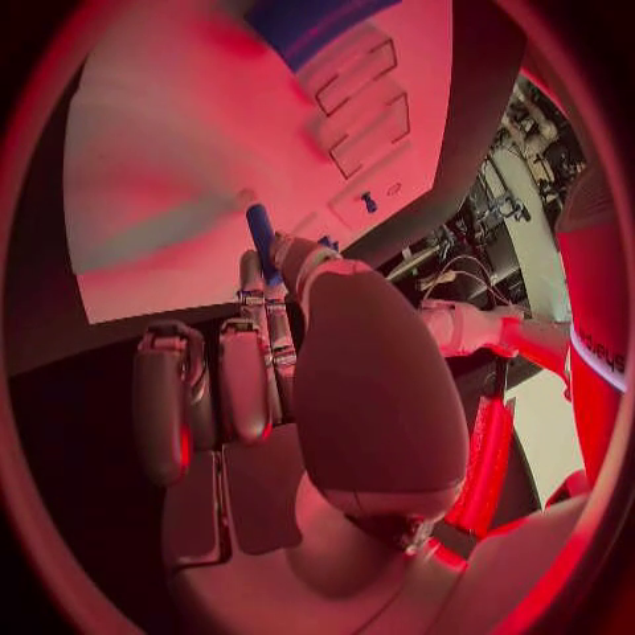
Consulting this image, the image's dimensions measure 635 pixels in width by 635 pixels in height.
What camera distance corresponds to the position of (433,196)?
290mm

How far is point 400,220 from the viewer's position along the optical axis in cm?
34.4

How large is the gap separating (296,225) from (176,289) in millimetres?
164

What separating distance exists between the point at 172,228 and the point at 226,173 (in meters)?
0.059

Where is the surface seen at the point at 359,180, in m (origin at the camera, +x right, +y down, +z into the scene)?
(0.051, -0.121, 0.170)

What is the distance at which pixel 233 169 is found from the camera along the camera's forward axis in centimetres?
10.3

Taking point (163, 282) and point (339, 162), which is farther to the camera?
point (163, 282)

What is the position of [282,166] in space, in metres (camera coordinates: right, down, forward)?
(-0.024, -0.097, 0.121)

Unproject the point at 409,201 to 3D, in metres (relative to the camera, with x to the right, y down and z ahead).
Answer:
(0.177, -0.170, 0.271)

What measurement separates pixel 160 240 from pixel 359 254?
413mm

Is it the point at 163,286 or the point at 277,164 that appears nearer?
the point at 277,164

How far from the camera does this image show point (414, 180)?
0.211 m

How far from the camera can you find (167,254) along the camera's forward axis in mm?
131

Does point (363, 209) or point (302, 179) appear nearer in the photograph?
point (302, 179)

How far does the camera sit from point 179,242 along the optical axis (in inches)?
5.10

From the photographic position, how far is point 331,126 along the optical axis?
96 mm

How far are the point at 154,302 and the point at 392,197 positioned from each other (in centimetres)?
35.1

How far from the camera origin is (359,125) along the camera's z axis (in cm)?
9.5

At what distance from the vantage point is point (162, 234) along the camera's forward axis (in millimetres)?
110

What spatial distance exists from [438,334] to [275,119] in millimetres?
455

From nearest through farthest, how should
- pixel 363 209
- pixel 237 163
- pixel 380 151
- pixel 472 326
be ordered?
1. pixel 237 163
2. pixel 380 151
3. pixel 363 209
4. pixel 472 326

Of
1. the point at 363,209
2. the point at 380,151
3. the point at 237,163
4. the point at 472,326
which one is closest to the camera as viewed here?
the point at 237,163

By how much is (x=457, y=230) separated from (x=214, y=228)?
811mm
